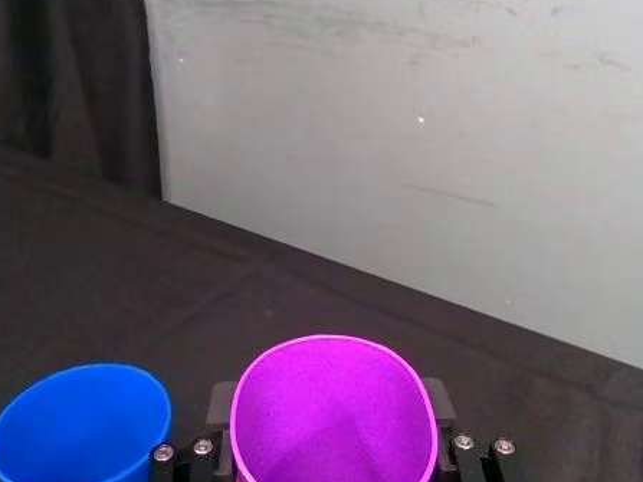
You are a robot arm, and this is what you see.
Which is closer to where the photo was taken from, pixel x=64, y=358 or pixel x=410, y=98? pixel x=64, y=358
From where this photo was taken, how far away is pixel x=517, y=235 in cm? 69.4 centimeters
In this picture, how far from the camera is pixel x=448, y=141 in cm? 69.5 centimeters
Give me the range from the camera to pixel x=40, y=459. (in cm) 22.1 centimeters
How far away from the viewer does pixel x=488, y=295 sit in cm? 74.6 centimeters
